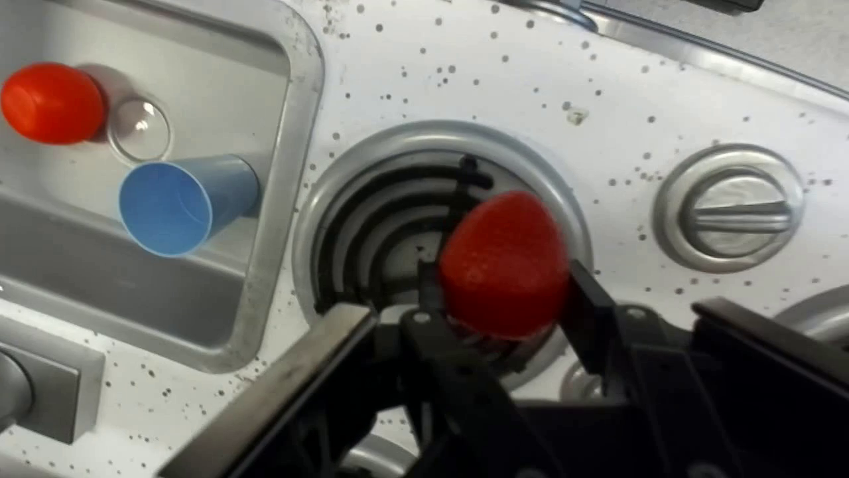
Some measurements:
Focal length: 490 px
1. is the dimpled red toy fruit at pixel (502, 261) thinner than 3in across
yes
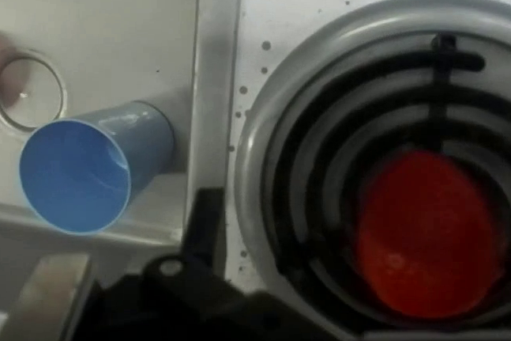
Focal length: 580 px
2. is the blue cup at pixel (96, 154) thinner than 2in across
no
